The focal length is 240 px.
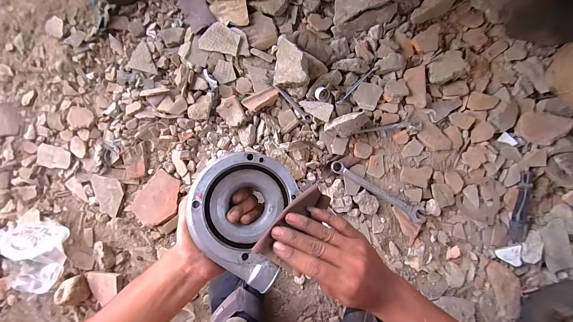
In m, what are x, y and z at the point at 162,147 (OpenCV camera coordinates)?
(-0.272, -0.029, 0.530)

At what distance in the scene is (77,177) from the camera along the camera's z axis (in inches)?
20.90

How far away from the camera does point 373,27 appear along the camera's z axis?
517 millimetres

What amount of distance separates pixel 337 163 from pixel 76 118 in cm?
58.1

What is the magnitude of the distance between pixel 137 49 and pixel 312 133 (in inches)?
17.21

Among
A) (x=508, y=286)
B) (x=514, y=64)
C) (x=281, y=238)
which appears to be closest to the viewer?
(x=281, y=238)

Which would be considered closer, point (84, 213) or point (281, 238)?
point (281, 238)

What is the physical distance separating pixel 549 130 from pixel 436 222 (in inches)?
10.99

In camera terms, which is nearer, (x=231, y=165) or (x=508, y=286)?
(x=231, y=165)

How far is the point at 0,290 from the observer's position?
510 mm

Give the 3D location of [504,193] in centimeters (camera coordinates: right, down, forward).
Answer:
(43.7, 6.6, 48.4)

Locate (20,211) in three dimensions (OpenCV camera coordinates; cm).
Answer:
(-57.4, 11.0, 52.2)

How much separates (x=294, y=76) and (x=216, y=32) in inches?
8.25

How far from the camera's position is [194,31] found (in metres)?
0.537

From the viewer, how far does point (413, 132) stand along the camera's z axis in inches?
19.93

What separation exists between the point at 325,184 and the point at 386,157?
14.3 centimetres

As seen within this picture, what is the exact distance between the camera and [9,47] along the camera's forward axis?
0.558 metres

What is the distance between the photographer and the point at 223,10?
1.716ft

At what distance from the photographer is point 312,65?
1.646 feet

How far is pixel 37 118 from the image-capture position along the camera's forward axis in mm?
541

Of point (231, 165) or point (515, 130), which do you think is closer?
point (231, 165)

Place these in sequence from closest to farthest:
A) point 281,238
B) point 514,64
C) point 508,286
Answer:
point 281,238, point 508,286, point 514,64

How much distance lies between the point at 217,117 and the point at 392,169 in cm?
39.0
